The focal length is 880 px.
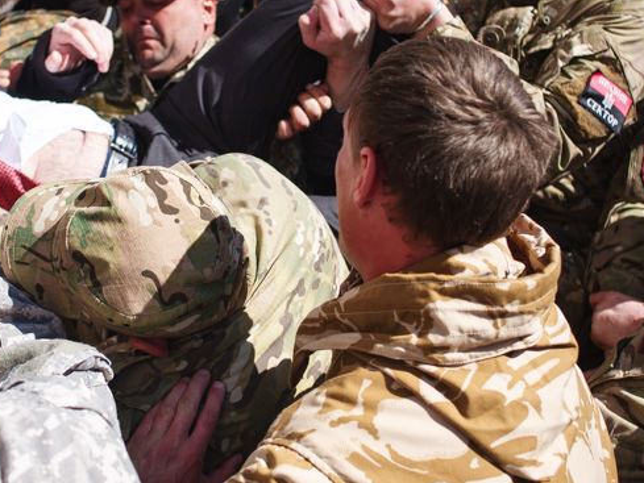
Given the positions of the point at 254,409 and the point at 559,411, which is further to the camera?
the point at 254,409

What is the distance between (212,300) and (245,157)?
0.39 m

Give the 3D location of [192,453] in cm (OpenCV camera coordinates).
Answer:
(-25, 40, 168)

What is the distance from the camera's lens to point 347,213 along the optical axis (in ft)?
5.08

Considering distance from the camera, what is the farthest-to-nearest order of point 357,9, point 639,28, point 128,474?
1. point 639,28
2. point 357,9
3. point 128,474

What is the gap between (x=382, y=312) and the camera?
56.5 inches

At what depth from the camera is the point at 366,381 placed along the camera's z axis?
4.65 ft

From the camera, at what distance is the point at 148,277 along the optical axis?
1.52m

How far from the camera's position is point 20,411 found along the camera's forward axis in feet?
3.91

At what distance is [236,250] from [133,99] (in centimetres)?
177

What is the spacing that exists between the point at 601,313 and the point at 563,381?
112 cm

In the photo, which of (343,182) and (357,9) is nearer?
(343,182)

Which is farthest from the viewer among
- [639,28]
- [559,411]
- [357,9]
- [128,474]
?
[639,28]

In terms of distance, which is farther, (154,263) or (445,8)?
(445,8)

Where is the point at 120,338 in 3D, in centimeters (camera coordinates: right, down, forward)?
(-39, 19, 170)

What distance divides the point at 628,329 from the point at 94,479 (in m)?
1.72

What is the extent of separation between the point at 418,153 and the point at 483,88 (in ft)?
0.53

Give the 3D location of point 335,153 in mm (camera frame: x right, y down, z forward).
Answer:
(36, -257, 2574)

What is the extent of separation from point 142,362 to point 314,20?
3.26 ft

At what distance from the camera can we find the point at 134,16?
301 centimetres

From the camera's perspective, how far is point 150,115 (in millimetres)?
2570

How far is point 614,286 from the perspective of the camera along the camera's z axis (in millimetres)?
2702

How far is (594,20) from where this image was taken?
2.98 meters
